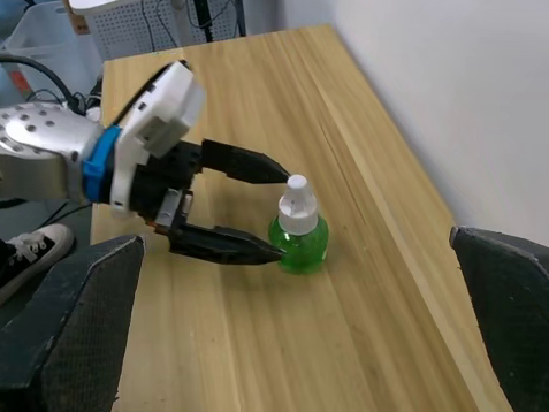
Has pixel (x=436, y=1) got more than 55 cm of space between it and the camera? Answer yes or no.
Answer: No.
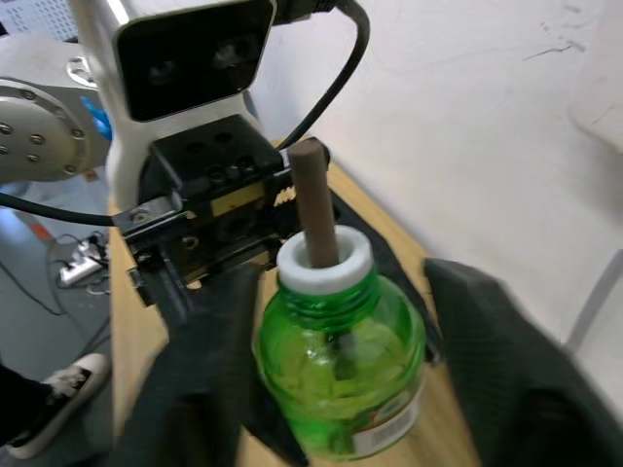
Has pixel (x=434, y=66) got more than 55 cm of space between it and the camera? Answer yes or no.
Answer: No.
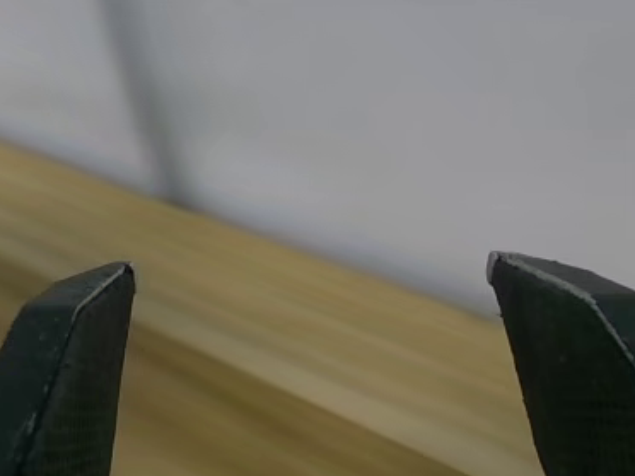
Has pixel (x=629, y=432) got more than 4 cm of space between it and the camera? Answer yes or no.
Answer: Yes.
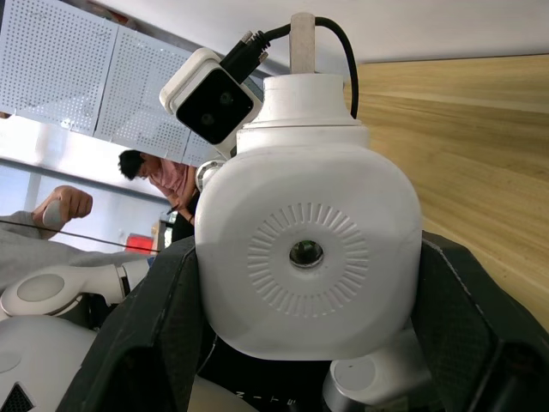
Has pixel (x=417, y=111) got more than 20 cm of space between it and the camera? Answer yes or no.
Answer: Yes.
